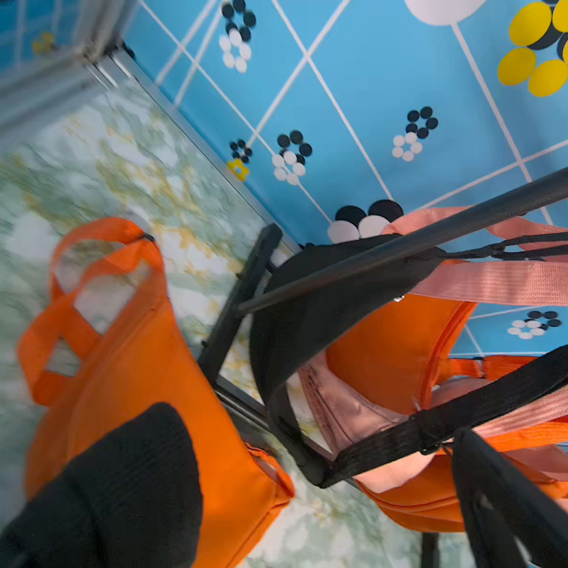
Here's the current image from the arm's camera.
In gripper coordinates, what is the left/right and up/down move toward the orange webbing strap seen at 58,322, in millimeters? Left by 215 millimetres and down by 86 millimetres
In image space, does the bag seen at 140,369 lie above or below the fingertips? Above
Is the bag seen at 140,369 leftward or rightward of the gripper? Left
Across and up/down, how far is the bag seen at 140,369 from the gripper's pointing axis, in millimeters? Left by 146 millimetres and down by 131 millimetres
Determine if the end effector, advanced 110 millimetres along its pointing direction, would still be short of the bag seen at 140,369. Yes
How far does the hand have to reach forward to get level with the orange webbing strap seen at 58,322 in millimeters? 176 millimetres
